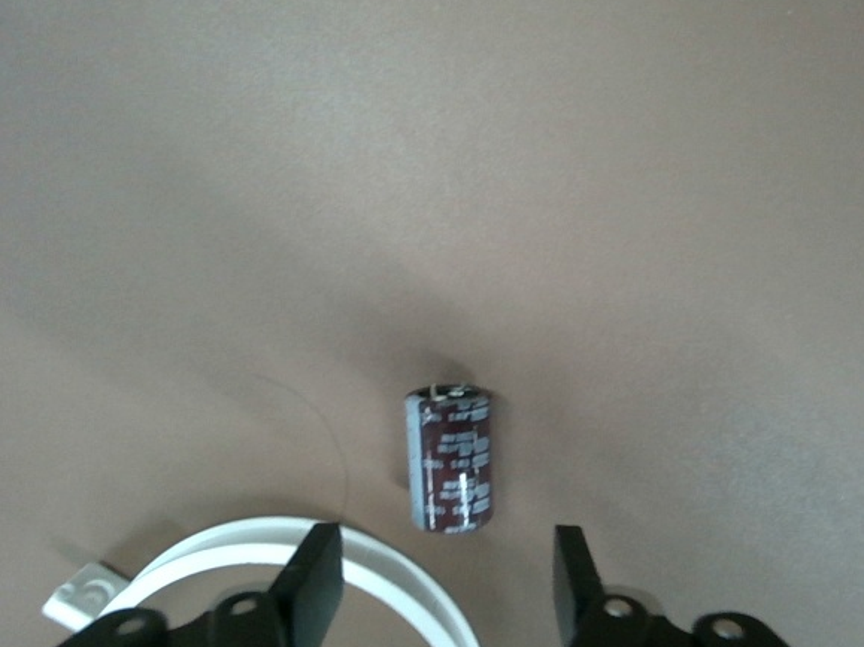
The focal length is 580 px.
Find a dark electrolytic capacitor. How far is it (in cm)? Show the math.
Pixel: (449, 415)
Edge pixels: (409, 459), (489, 458)
Size in the image = √((489 − 409)² + (459 − 458)²) = 80 px
Actual size ≈ 2.7 cm
Depth = focal length × actual size ÷ size in the image = 580 × 2.7 ÷ 80 = 19.6 cm
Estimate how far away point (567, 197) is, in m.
0.204
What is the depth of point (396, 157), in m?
0.204
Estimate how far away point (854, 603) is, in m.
0.225
